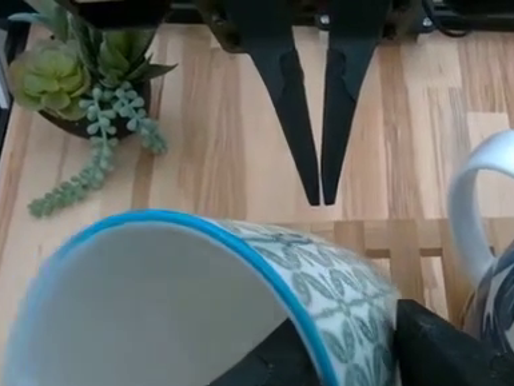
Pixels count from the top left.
Exchanging the succulent @ (x=47, y=72) with the mug @ (x=170, y=287), does the mug @ (x=170, y=287) travel toward the image's right or left side? left
First claim: the mug @ (x=170, y=287) is nearer the camera than the succulent @ (x=47, y=72). Second claim: the succulent @ (x=47, y=72) is nearer the camera than the mug @ (x=170, y=287). Which is true, the first claim or the second claim? the first claim
If this photo were rotated 90 degrees clockwise, would the succulent @ (x=47, y=72) be above or below the mug @ (x=170, y=287)? above
